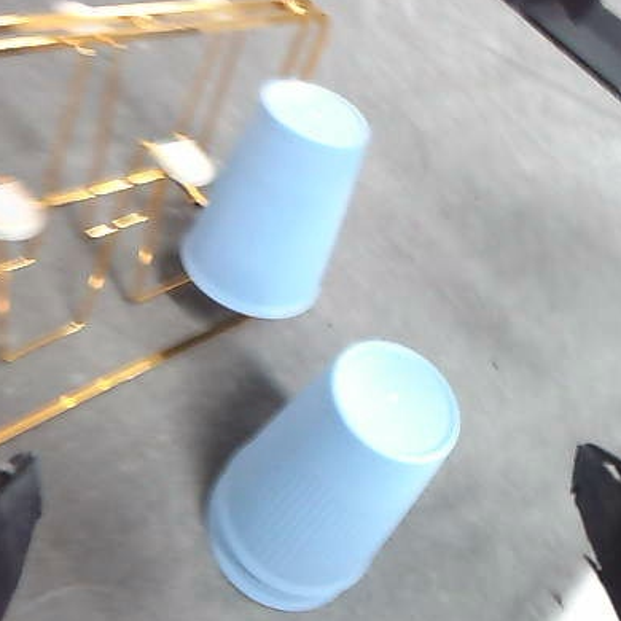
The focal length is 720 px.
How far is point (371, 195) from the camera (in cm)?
58.6
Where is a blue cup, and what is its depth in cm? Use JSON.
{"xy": [312, 496], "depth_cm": 29.1}
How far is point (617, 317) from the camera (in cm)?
60.9
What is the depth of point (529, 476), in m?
0.46
